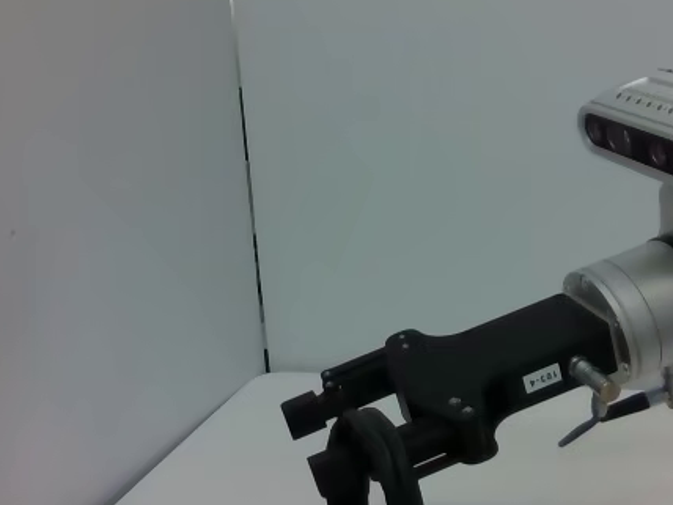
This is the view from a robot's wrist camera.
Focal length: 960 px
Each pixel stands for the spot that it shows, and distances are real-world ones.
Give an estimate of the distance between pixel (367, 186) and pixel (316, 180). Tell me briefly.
It's about 4.6 centimeters.

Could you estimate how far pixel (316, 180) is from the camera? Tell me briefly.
84.8 centimeters or so.

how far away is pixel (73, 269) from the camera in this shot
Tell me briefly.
Pixel (73, 269) sits about 62.4 centimeters away.

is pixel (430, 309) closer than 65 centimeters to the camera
no

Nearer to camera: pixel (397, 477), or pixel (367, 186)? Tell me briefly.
Pixel (397, 477) is nearer.

